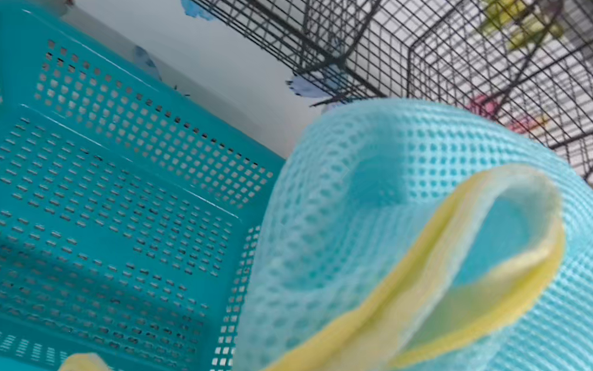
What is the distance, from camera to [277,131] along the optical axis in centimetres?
54.0

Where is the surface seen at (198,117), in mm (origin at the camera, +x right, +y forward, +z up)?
(-103, 412, 66)

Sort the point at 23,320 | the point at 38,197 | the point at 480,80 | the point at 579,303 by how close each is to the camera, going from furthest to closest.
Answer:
the point at 480,80 → the point at 38,197 → the point at 23,320 → the point at 579,303

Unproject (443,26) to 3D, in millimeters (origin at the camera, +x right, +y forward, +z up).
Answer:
(142, 384, 144)

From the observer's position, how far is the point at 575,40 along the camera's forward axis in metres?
0.37

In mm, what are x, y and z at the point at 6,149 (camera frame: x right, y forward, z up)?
(-287, 385, 34)

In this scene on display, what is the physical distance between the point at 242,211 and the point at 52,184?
21.2 cm

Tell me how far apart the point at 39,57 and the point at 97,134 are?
0.294 feet

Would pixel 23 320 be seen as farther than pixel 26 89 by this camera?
No

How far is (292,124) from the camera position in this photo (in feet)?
1.73

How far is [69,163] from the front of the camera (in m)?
0.42

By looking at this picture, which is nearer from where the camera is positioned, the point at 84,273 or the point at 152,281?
the point at 84,273

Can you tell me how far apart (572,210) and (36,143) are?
454 millimetres

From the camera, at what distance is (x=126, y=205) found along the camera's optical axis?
0.44 meters

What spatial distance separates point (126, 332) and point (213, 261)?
119 millimetres

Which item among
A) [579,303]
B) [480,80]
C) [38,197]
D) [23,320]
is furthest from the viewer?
[480,80]

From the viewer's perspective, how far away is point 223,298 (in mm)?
465

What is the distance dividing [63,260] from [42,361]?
0.12 m

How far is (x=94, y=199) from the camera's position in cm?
42.0

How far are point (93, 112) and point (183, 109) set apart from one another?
0.319 ft

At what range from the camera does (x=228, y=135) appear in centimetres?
42.7

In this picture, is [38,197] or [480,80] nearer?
[38,197]

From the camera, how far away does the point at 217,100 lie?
1.675 ft
